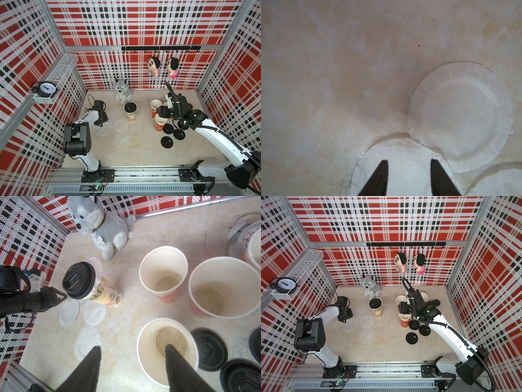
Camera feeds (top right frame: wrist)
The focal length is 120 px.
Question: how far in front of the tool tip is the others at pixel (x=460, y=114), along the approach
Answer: 4.9 centimeters

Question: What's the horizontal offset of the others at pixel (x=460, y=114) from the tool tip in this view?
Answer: right 6.0 centimeters

